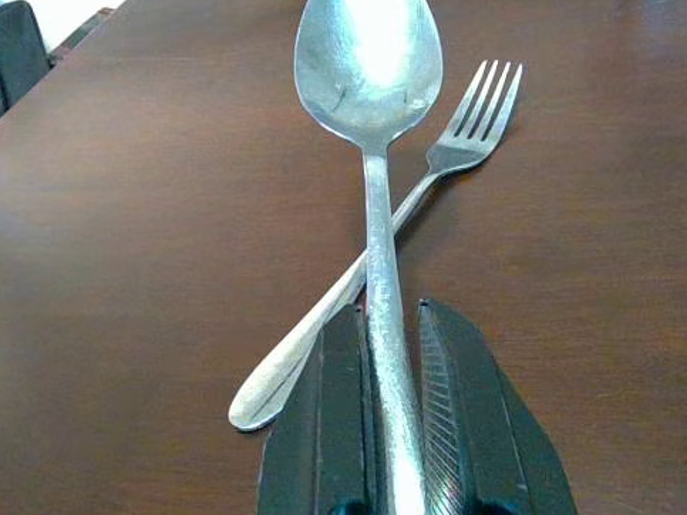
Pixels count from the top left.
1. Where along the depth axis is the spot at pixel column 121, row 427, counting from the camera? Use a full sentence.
The distance from the camera to the spot at pixel column 121, row 427 is 0.162 m.
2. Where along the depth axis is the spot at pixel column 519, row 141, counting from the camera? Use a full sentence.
The distance from the camera to the spot at pixel column 519, row 141 is 0.200 m.
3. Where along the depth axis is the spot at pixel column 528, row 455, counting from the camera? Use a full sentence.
The distance from the camera to the spot at pixel column 528, row 455 is 0.074 m.
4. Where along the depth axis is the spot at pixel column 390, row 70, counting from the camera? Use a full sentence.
The distance from the camera to the spot at pixel column 390, row 70 is 0.169 m.
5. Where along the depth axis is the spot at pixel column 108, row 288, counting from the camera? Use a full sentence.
The distance from the camera to the spot at pixel column 108, row 288 is 0.209 m.
